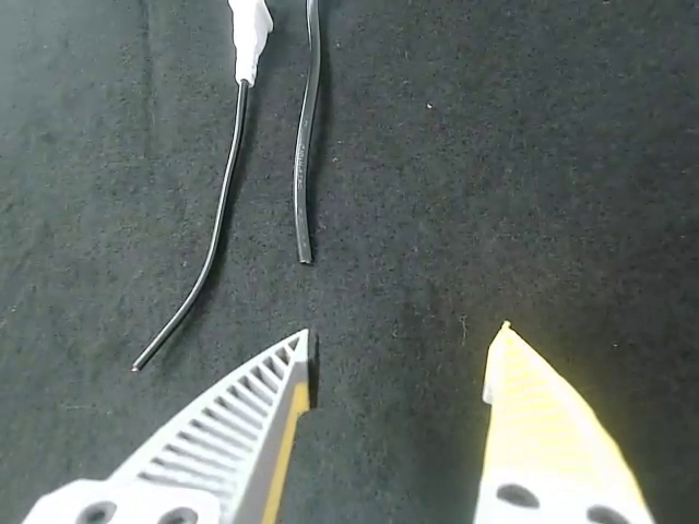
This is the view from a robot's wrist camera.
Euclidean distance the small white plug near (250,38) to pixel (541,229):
0.149 m
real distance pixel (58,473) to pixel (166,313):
0.068 m
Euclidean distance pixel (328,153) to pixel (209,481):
0.150 m
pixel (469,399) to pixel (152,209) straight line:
0.150 m
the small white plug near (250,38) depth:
0.223 m
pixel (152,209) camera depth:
0.216 m
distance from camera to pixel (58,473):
0.183 m
